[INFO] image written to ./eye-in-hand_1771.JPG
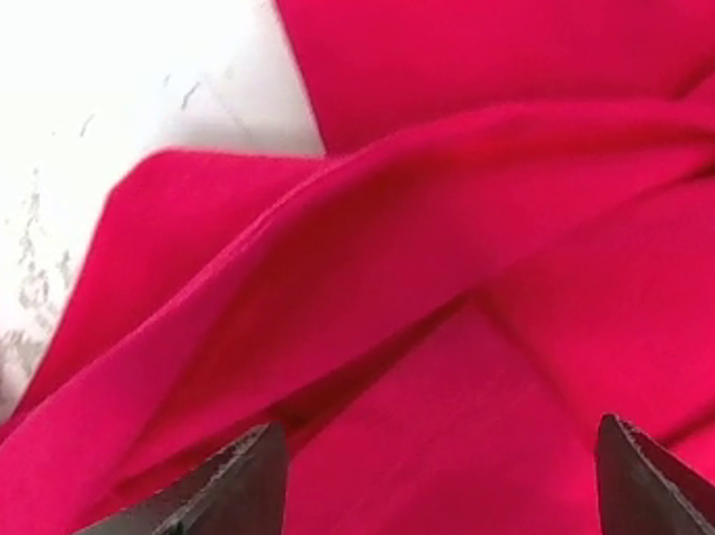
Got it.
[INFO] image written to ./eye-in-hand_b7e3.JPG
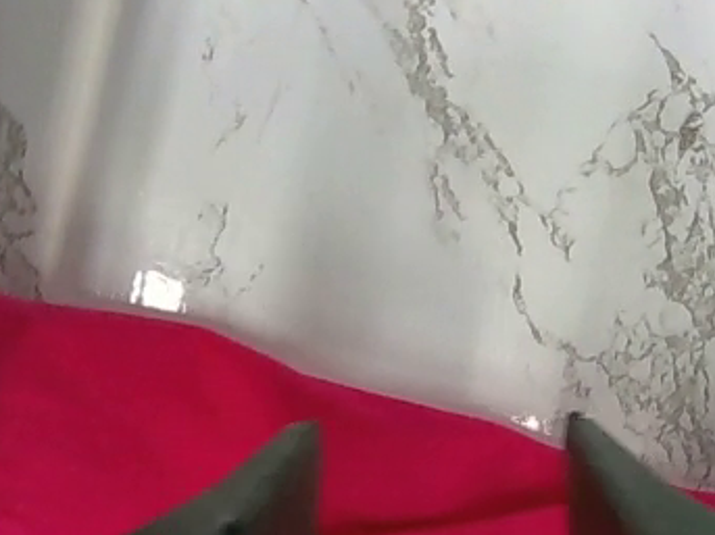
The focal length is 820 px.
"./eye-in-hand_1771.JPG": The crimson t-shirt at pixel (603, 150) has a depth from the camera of 0.15 m.
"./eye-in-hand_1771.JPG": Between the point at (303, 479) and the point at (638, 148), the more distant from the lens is the point at (303, 479).
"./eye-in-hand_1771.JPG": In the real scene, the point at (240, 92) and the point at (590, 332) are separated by 0.10 m, point to point.
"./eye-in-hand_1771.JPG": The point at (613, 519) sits 0.13 m from the camera.
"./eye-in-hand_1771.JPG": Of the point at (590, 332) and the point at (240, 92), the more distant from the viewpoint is the point at (240, 92).
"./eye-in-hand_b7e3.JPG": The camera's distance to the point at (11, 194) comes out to 0.19 m.
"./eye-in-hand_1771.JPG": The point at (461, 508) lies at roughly 0.17 m from the camera.
